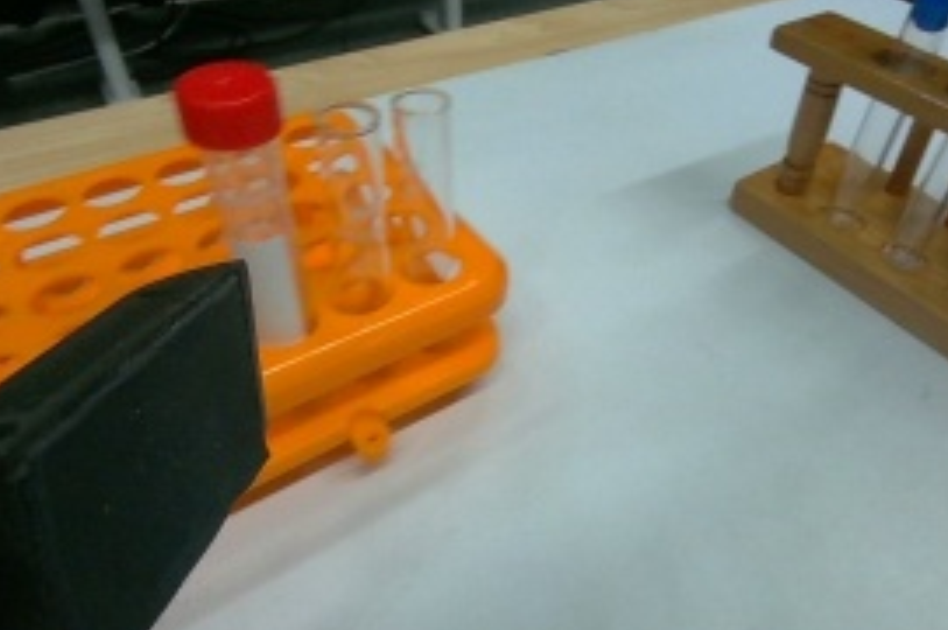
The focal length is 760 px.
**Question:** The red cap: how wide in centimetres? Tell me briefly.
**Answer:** Just about 1.9 centimeters.

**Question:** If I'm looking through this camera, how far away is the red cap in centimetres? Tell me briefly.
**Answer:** About 15.7 centimeters.

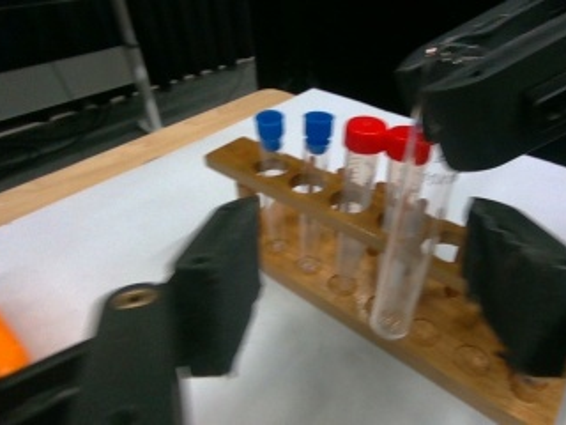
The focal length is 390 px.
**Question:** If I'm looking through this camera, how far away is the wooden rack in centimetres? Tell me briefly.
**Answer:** About 22.1 centimeters.

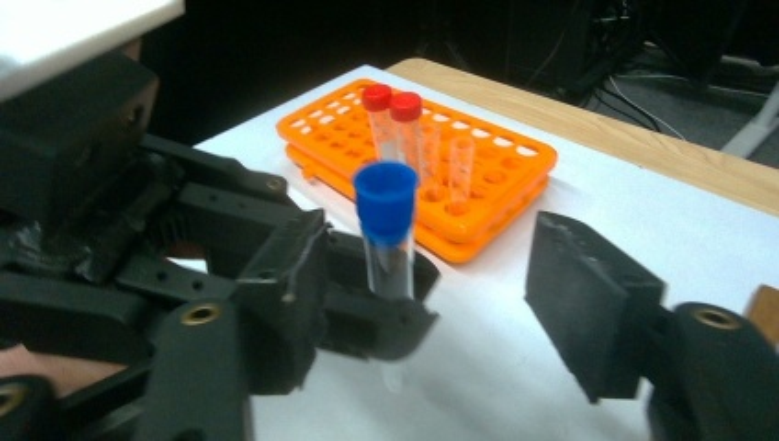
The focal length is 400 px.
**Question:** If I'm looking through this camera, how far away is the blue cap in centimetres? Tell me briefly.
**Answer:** About 9.8 centimeters.

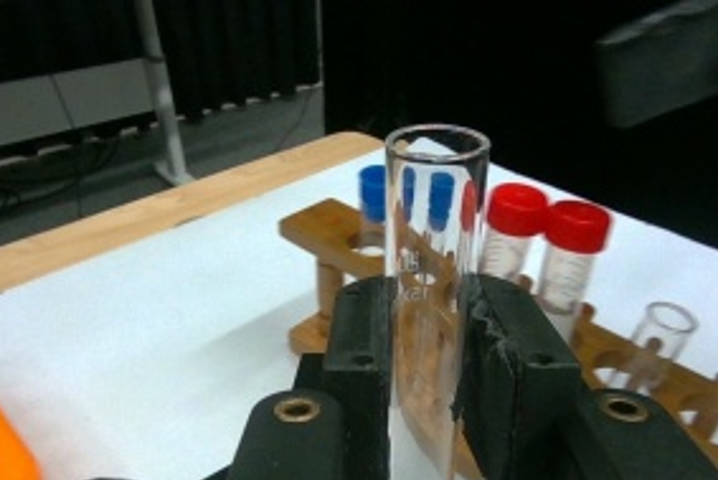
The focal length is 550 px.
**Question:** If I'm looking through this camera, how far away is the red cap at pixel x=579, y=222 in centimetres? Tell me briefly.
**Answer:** About 17.7 centimeters.

